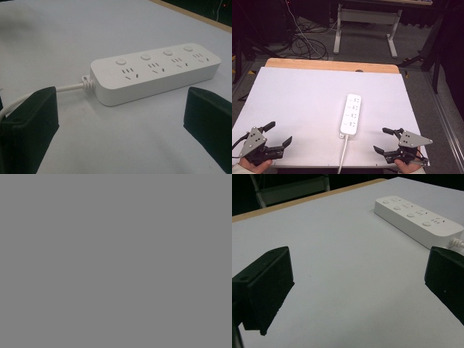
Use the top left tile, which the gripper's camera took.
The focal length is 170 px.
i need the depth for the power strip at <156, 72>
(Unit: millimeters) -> 245 millimeters.
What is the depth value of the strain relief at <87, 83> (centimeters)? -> 23 centimeters.
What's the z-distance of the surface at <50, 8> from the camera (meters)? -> 0.48 meters.
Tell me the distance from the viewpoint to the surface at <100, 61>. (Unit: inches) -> 10 inches.
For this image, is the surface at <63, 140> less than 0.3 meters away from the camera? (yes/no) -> Yes.
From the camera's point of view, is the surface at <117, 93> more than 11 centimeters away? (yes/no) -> Yes.
